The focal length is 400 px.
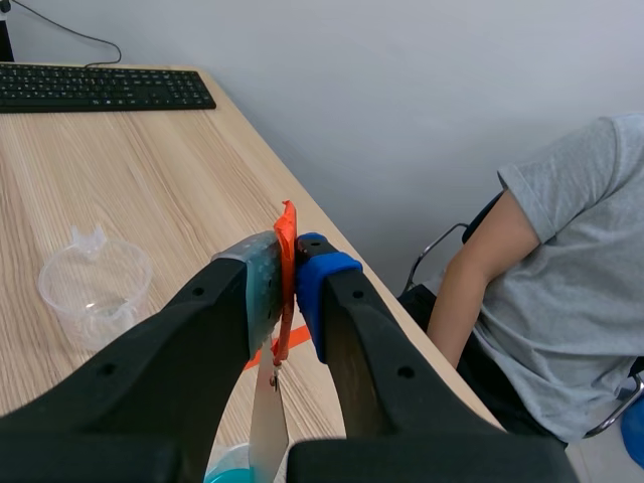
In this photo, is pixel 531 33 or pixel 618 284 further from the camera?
pixel 531 33

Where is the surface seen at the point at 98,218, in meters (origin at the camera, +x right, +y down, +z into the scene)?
(-0.300, -0.026, 0.510)

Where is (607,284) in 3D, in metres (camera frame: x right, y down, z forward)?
(0.455, 0.074, 0.634)

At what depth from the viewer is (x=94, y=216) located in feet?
1.671

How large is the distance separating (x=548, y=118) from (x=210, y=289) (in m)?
0.940

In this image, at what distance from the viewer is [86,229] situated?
49.3 cm

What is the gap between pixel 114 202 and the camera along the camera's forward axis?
535 mm

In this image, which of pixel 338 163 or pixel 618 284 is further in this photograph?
pixel 338 163

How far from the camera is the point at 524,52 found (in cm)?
75.7

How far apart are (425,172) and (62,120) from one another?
74.2 centimetres

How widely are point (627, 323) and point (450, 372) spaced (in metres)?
0.367

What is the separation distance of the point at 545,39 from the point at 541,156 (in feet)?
0.862

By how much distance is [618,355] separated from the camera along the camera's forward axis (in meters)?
0.680

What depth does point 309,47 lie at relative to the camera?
0.799 metres

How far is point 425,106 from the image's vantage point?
2.794 ft

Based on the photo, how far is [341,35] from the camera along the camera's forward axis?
0.776 metres

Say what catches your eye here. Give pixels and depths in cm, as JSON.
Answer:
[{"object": "orange tag", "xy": [287, 273], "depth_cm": 12.3}]

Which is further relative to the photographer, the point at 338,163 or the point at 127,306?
the point at 338,163
